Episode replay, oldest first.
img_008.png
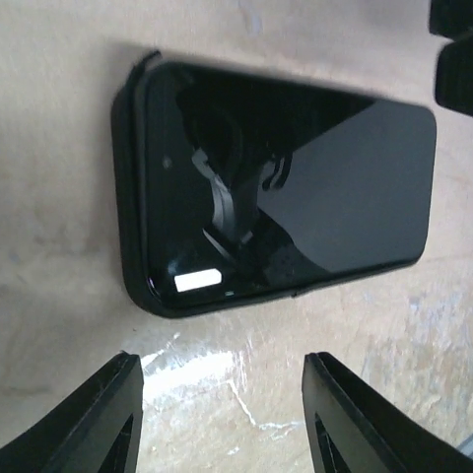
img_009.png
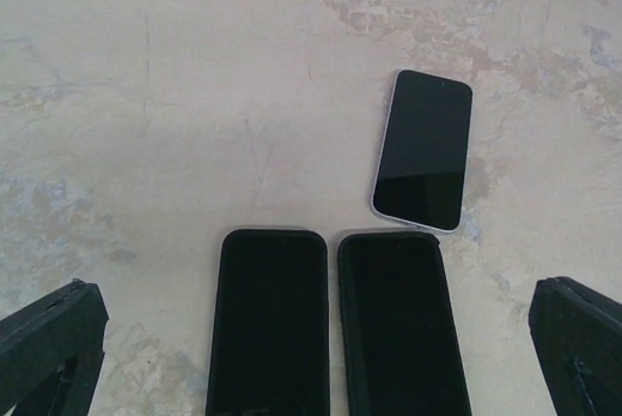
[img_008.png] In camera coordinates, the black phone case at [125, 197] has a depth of 11 centimetres.
